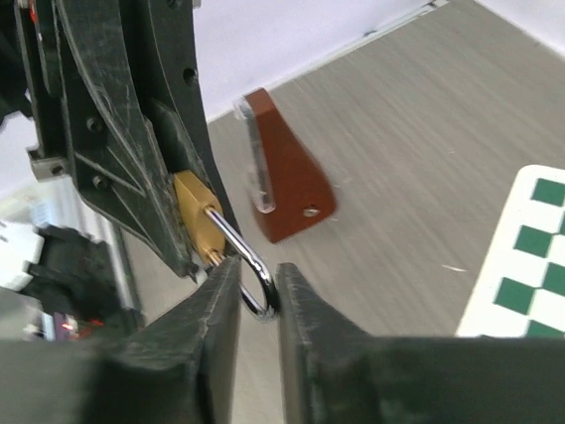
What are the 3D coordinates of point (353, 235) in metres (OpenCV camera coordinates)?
(0.093, 0.031, 0.566)

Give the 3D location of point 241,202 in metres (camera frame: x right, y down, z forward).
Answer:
(-0.061, -0.014, 0.637)

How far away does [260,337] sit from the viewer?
1.701ft

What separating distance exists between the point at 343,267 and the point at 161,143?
39.0cm

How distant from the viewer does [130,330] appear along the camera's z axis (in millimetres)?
553

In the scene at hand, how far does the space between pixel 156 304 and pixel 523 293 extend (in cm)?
44.9

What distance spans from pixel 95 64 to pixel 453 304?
0.451m

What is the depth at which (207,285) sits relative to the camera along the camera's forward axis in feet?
0.375

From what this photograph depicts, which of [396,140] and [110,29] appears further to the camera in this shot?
[396,140]

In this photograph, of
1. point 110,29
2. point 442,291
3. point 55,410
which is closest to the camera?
point 55,410

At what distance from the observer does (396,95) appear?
68.3 cm

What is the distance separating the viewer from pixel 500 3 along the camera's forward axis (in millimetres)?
730

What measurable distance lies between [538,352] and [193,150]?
0.537ft

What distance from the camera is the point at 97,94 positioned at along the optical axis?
0.164m

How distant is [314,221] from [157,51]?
0.425 meters

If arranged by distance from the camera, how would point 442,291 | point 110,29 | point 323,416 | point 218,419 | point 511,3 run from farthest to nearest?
point 511,3, point 442,291, point 110,29, point 218,419, point 323,416

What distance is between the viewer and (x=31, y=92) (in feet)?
0.621

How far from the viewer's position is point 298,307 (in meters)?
0.097

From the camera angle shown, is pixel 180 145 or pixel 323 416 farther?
pixel 180 145

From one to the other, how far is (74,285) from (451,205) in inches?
18.58

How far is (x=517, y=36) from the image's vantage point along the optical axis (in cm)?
69.5

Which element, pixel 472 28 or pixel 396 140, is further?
pixel 472 28

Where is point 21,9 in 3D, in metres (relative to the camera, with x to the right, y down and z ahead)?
(-0.106, -0.082, 0.169)
